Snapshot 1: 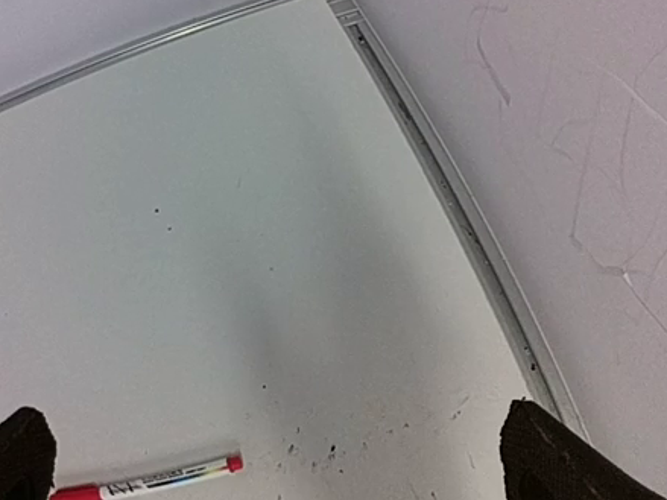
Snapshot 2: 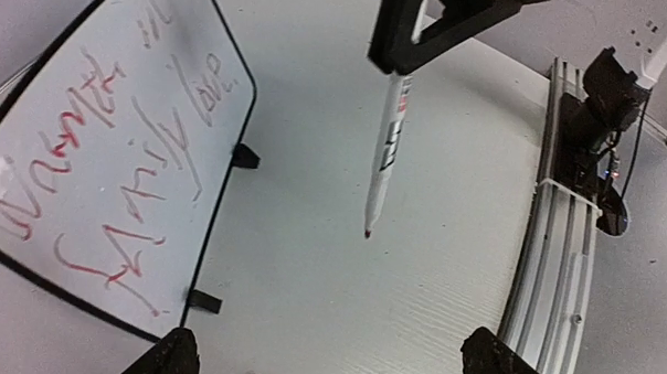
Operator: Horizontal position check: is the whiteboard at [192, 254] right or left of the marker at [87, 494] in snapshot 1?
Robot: Right
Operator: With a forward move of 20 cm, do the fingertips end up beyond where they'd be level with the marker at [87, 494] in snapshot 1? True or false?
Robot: True
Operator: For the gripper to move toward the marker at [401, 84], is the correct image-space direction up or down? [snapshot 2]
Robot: Up
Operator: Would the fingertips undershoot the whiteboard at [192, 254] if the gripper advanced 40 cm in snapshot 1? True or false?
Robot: False
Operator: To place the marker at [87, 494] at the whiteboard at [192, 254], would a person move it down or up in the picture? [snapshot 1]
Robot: Up
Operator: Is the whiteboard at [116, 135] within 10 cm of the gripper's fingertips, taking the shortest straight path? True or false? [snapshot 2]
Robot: False
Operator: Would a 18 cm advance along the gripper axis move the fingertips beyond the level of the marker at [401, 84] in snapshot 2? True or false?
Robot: True
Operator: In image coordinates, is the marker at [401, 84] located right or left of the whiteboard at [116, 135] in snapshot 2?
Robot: Right
